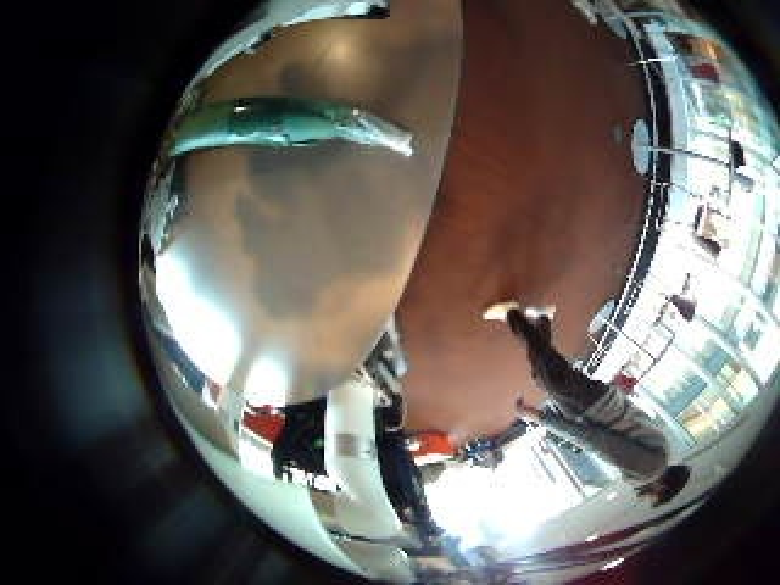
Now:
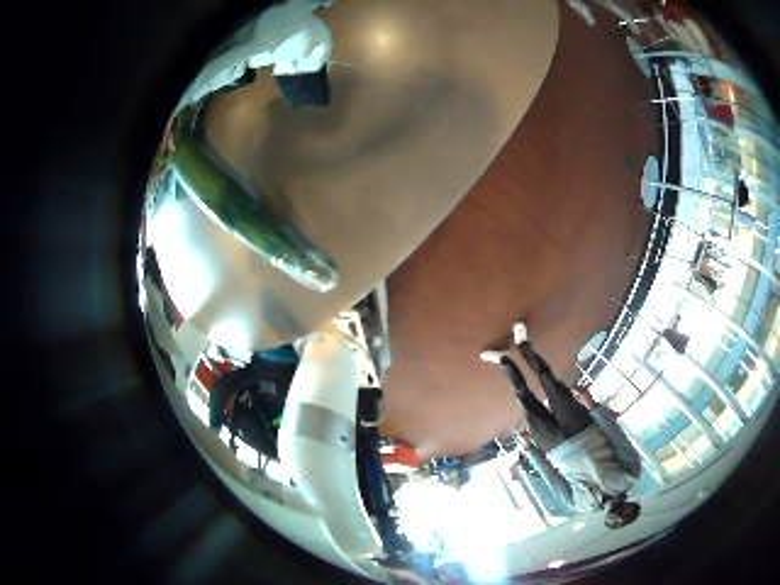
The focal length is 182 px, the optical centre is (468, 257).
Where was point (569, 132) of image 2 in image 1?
[546, 107]
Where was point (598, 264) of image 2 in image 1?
[597, 234]
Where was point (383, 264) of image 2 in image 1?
[357, 355]
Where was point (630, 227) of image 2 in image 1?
[626, 194]
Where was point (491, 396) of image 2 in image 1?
[511, 375]
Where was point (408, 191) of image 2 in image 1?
[351, 315]
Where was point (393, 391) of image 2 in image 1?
[415, 388]
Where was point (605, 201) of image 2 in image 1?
[596, 170]
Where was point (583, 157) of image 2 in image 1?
[566, 129]
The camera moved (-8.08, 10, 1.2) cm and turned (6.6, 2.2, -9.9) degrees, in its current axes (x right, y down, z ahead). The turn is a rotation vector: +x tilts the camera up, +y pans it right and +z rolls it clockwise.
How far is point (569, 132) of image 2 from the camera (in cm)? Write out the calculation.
In image 1: (546, 107)
Lens distortion: too large to triangulate
Estimated depth: about 93.0 cm
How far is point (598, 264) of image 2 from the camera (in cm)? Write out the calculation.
In image 1: (597, 234)
Lens distortion: too large to triangulate
Estimated depth: about 149.4 cm
